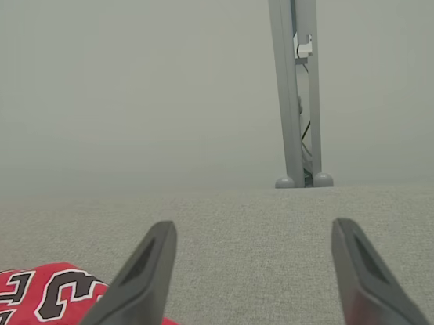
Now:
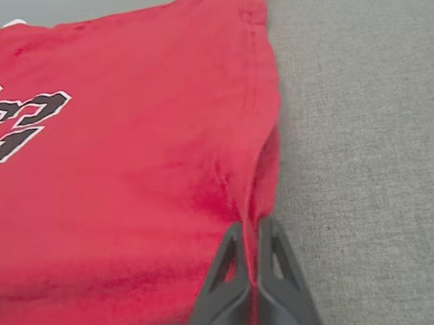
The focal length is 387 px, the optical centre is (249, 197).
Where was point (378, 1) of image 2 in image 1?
[425, 253]
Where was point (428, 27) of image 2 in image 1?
out of view
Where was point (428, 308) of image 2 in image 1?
out of view
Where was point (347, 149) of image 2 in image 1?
out of view
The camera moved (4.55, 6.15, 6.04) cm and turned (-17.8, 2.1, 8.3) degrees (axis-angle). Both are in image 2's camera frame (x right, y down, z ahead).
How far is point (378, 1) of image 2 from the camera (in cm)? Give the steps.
Match in image 1: (425, 253)
Lens distortion: small
Corrected for the turn = (425, 253) rotated by (17.8, -2.1, -8.3) degrees = (408, 107)
Shift in y = 107 - 1 = 106 px
Pixels from centre = 107 - 197 = -90 px
Depth = (focal length · move down - pixels from centre · move ahead) / shift = (387 · 6.15 - (-90) · 6.04) / 106 = (2380.05 - (-543.6)) / 106 = 2923.65 / 106 = 27.6 cm
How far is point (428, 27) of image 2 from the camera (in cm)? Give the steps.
Match in image 1: out of view, so can't triangulate
Depth by eye ≈ 23.4 cm
